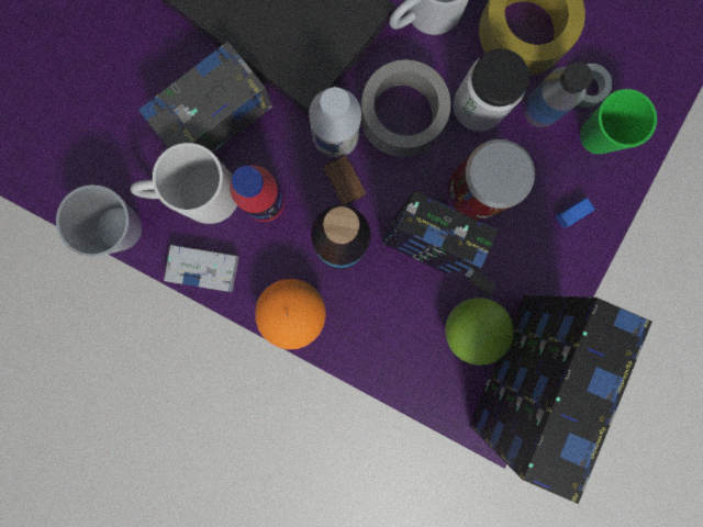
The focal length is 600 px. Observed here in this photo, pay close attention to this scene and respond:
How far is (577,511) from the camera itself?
146.8cm

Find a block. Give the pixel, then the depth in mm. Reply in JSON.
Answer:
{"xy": [575, 212], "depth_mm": 722}

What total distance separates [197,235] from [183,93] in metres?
0.169

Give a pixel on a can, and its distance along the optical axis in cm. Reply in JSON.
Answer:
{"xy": [491, 179], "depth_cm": 63.1}

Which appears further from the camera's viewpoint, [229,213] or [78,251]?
[229,213]

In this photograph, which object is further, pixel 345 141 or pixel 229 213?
pixel 229 213

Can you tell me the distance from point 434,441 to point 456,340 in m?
0.871

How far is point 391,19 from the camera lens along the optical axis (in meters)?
0.696

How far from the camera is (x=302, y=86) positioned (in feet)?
2.330

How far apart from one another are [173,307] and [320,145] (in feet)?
2.951

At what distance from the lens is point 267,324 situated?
26.01 inches

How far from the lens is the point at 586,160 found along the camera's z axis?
29.36 inches

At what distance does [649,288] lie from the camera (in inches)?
58.89

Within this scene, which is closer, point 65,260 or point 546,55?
point 546,55

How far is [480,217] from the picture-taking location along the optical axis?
719mm

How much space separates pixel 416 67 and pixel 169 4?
1.019ft

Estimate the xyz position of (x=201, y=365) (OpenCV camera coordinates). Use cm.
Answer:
(-36.7, 24.9, 146.3)

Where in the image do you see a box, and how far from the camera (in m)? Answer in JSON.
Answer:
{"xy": [209, 102], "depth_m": 0.664}

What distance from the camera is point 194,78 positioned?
26.16 inches

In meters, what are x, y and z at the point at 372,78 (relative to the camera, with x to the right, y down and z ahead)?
(0.025, -0.216, 0.696)
